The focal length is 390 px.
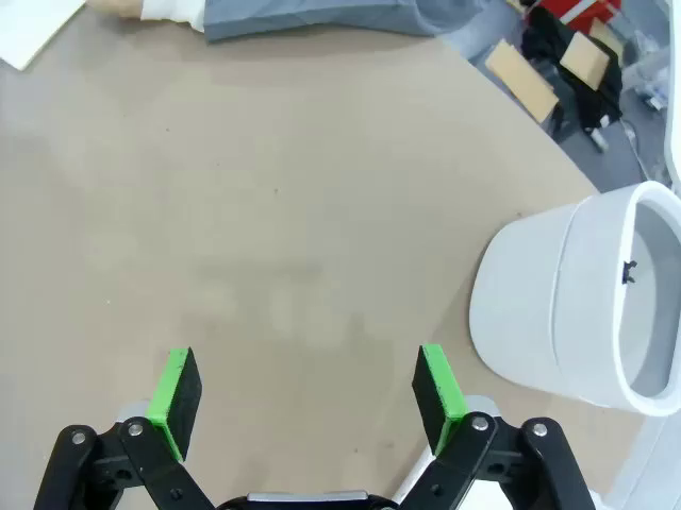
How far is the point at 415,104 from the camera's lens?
0.28 metres

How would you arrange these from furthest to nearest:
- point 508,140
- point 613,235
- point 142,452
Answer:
point 508,140 > point 613,235 > point 142,452

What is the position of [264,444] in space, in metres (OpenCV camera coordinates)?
(-0.051, 0.119, 0.232)

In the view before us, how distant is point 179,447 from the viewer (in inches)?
3.76

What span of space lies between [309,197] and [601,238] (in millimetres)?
181

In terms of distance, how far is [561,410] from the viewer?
292 mm

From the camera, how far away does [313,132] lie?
0.850 ft

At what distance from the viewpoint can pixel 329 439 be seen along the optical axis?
0.797ft

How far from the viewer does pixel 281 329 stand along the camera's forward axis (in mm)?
242

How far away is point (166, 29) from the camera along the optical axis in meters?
0.24

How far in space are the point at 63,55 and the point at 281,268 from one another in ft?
0.82

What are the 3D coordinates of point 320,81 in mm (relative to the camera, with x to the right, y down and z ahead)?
(-15, -136, 264)

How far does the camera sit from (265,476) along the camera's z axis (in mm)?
230

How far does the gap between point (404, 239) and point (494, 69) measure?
2.878 ft

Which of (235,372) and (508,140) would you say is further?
(508,140)

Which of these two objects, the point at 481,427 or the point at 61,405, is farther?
the point at 61,405

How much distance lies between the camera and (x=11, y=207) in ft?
0.66

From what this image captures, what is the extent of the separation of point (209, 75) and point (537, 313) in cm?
27.0

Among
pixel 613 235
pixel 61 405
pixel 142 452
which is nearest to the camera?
pixel 142 452

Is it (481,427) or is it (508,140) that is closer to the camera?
(481,427)

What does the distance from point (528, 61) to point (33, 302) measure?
1334 millimetres

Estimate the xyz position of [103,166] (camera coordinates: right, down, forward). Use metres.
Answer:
(-0.161, -0.067, 0.222)
